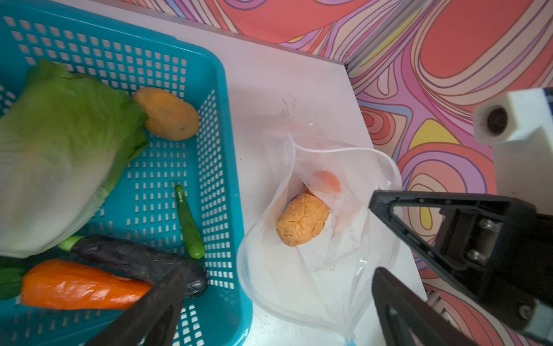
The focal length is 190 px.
what sideways move puts the gripper in line with the carrot at (62, 285)? Use centimetres.
left: 21.3
How far is the tan potato at (173, 118) from the end effector fingertips? Use centimetres. Leave out the unit.
26.4
In 3D, how far are the fingertips from the dark cucumber at (191, 233)? Use centimetres. Leave out the unit.
22.1
How far is it, along the gripper's heading, from the fingertips to the carrot at (62, 285)? Use centimetres. Leave out the unit.
6.5
